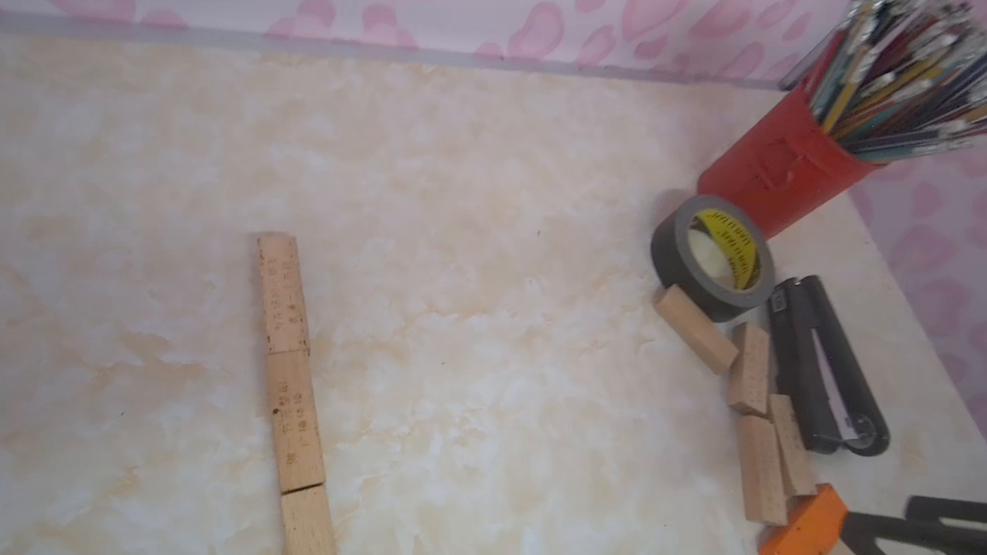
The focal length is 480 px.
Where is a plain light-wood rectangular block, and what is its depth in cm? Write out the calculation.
Location: (288, 365)
Opposite edges: (286, 352), (303, 487)
Size in the image = sqrt((303 - 286)^2 + (487 - 352)^2) = 136 px
Physical size: about 7.2 cm
Depth = focal length * physical size / size in the image = 480 * 7.2 / 136 = 25.4 cm
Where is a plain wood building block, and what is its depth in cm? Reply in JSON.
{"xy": [759, 459], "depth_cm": 35.5}
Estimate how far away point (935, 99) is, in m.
0.336
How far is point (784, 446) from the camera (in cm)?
36.8
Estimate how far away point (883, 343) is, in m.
0.467
